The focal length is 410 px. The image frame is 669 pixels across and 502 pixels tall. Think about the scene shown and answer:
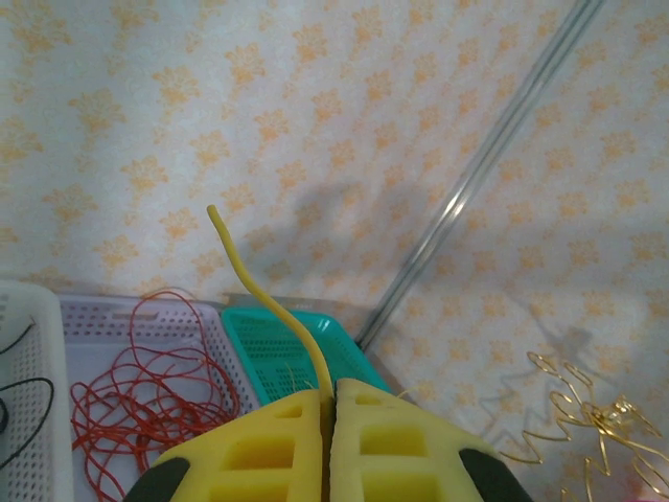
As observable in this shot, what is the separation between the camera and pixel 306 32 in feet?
1.777

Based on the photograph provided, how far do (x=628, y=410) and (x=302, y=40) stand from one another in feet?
2.300

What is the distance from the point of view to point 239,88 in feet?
1.767

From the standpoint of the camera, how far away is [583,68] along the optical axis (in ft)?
2.524

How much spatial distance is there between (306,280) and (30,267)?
0.460m

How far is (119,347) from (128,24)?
0.453m

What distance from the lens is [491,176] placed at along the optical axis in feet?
2.874

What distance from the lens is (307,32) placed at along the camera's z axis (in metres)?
0.543

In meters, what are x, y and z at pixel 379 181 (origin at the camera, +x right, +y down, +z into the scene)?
(0.095, -0.133, 0.777)

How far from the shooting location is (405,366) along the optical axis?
3.214ft

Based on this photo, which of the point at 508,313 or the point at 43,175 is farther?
the point at 508,313

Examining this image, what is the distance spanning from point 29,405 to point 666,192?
937 millimetres

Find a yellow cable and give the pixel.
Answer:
(274, 310)

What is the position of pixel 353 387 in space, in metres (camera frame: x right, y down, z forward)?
(0.005, 0.029, 0.086)

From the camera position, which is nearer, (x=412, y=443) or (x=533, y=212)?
(x=412, y=443)

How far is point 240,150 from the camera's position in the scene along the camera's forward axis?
59.1 cm

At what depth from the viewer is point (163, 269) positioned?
64.0cm

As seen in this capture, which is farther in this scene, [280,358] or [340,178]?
[280,358]
